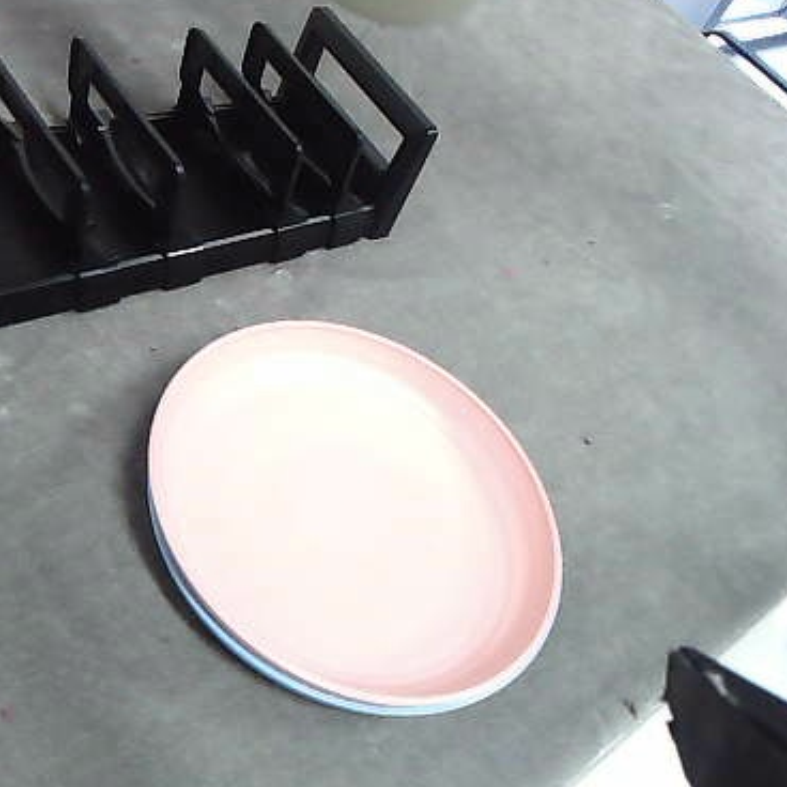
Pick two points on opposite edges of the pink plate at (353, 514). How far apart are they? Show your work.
True size: about 19.8 cm
Edge pixels: (157, 417), (553, 614)
Apparent size = sqrt((553 - 157)^2 + (614 - 417)^2) = 442 px
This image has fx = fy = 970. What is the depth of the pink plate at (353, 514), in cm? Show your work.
Depth = focal length * true size / apparent size = 970 * 19.8 / 442 = 43.5 cm
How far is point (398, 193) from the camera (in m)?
0.581
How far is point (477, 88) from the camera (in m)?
0.758
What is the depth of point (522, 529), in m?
0.478
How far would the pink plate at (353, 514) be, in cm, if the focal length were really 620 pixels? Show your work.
Depth = focal length * true size / apparent size = 620 * 19.8 / 442 = 27.8 cm
